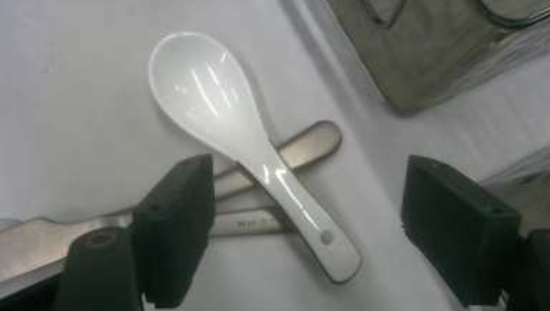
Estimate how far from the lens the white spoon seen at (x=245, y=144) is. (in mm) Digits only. 142
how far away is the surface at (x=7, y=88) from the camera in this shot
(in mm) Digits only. 161
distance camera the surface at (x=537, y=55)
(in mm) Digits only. 161
